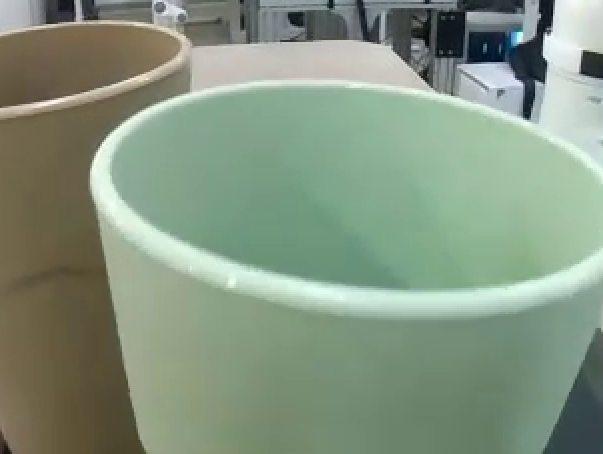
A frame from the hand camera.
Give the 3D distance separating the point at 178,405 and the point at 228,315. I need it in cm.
2.3 centimeters

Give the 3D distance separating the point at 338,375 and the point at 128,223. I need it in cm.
3.0 centimeters

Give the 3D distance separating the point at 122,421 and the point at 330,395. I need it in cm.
14.6 centimeters

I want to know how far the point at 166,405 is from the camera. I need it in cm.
9.1 centimeters

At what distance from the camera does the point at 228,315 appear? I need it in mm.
72 millimeters

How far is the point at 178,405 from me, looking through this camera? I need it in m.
0.088 meters

